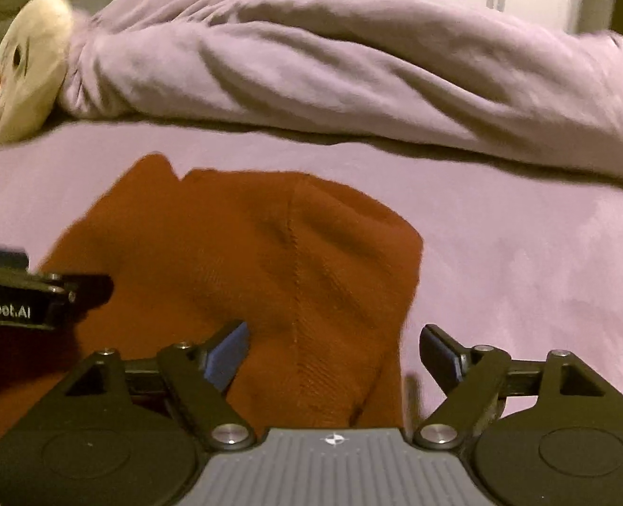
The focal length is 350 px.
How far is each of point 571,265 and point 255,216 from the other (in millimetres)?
231

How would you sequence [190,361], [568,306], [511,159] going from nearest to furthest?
[190,361]
[568,306]
[511,159]

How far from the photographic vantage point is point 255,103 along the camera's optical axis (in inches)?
14.66

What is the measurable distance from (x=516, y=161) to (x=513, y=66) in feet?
0.339

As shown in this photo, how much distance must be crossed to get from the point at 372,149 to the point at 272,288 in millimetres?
235

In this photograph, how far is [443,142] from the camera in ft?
1.063

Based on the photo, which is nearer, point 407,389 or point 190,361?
point 190,361

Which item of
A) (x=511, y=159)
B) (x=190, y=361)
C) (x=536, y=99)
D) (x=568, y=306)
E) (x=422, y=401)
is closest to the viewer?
(x=190, y=361)

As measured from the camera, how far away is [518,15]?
4.617ft

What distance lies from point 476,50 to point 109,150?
446 millimetres

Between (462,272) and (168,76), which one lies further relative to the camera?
(168,76)

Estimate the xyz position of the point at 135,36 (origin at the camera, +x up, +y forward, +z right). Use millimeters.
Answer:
(346, 444, -294)

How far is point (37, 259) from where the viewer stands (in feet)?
0.816

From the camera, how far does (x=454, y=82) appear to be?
308 mm

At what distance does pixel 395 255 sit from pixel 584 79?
302 mm

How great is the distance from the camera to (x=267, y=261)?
0.168 meters

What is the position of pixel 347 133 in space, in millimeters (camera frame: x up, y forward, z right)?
(126, 357, 37)

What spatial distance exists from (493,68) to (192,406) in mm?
361

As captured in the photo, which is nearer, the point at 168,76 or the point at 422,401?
the point at 422,401

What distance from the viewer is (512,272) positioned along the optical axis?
219 millimetres

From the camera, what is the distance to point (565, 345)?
0.170 metres

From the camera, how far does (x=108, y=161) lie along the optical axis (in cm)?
37.0

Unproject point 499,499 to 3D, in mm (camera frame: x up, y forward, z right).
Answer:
(-37, 38, 27)
